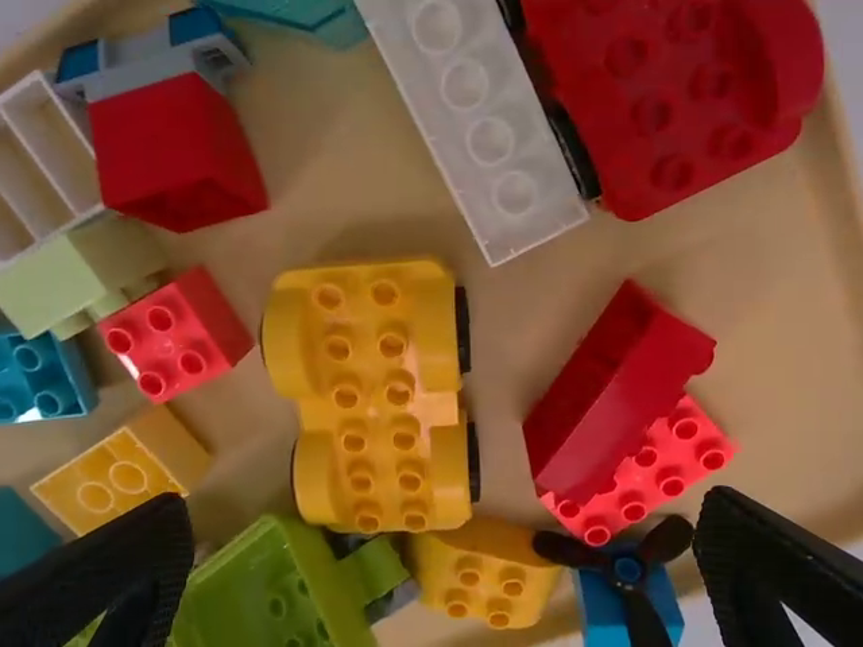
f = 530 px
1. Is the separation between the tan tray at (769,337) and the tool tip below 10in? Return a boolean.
true
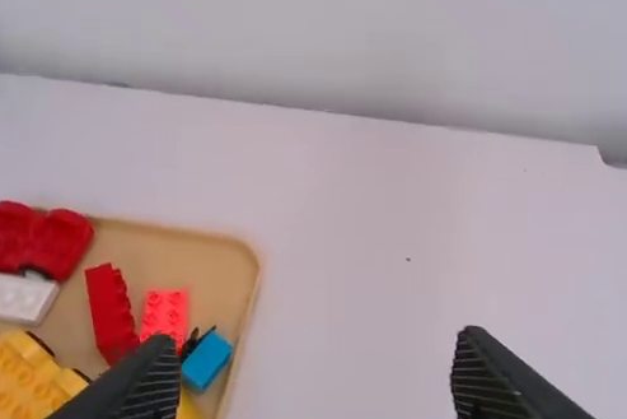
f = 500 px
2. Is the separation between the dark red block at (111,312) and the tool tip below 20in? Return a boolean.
true
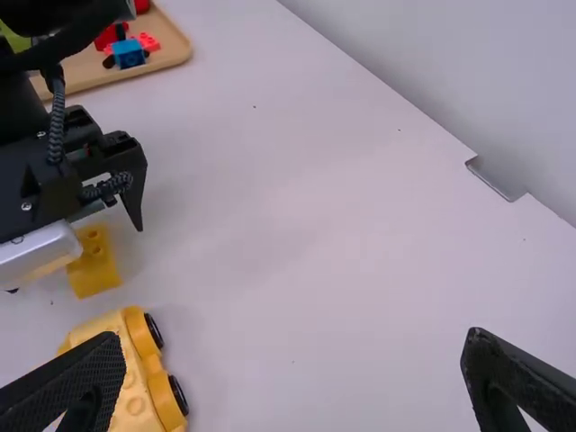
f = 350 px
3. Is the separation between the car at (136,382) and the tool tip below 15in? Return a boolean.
true
